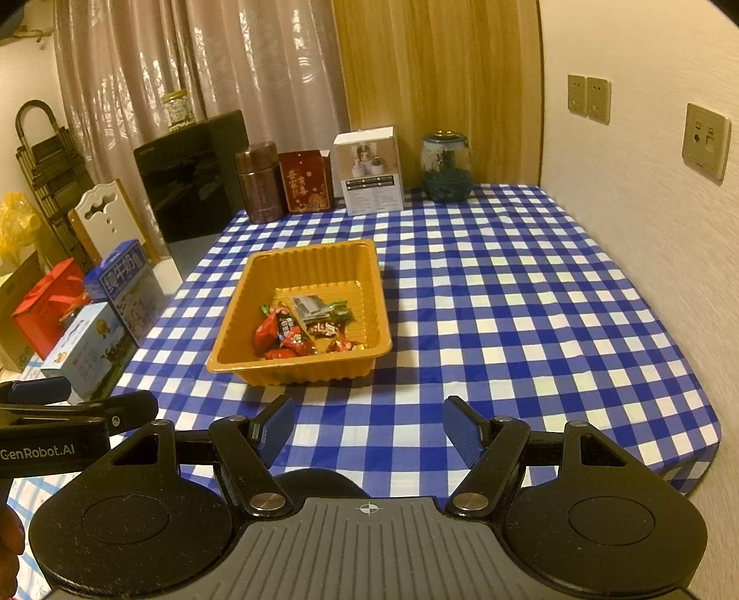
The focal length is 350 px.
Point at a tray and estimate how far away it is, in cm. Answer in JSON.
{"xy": [342, 269], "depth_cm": 57.7}
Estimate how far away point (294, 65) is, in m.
1.29
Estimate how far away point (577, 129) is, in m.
0.56
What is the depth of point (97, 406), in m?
0.12
